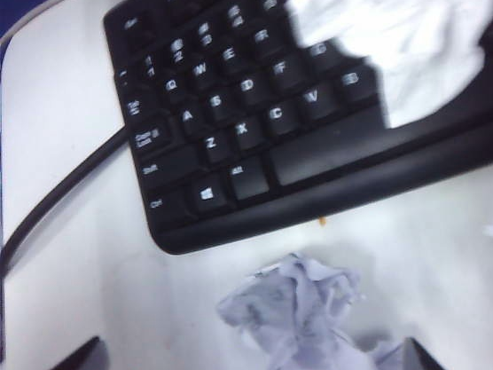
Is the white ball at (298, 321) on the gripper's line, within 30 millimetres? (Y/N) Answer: N
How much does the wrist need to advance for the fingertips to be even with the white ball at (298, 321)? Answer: 58 millimetres ahead.
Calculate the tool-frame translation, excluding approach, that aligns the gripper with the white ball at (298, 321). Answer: The gripper should go 12 millimetres to the right and 58 millimetres down.
